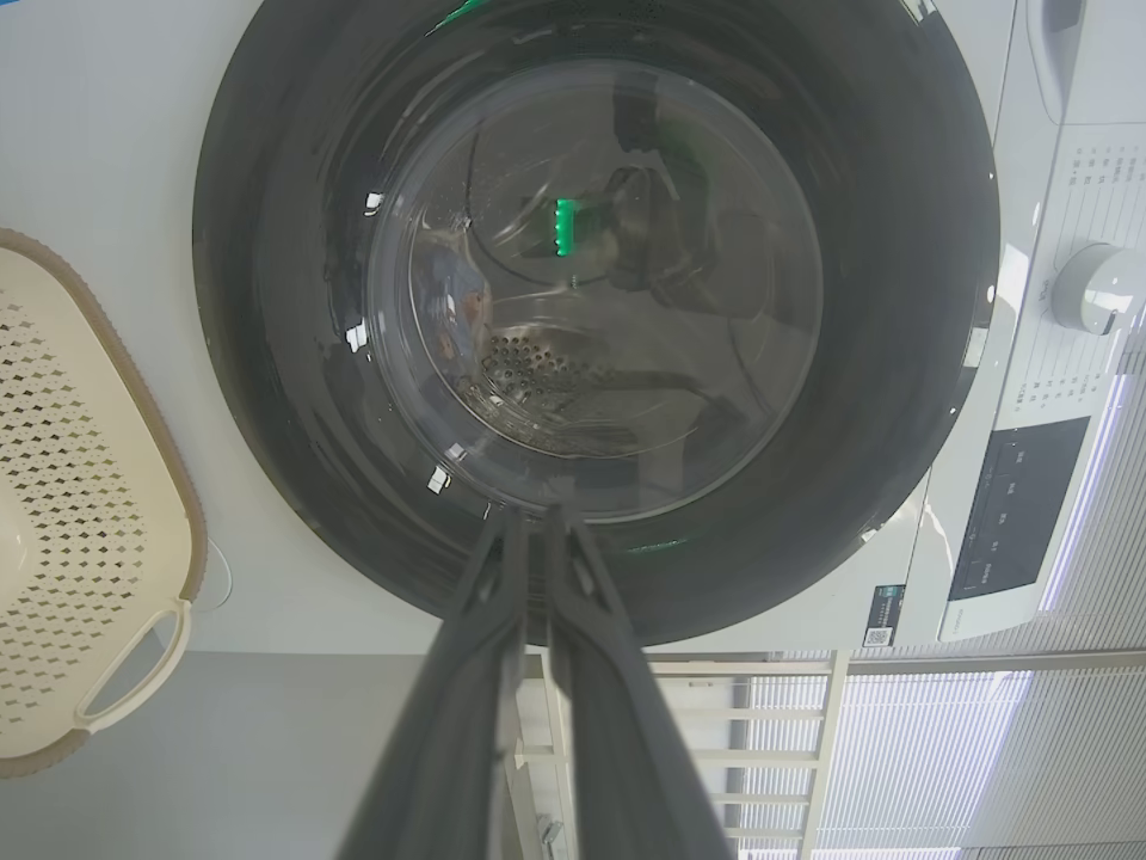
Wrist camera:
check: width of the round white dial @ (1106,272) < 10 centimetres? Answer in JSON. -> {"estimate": true}
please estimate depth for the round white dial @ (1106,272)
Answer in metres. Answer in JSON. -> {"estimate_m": 0.363}
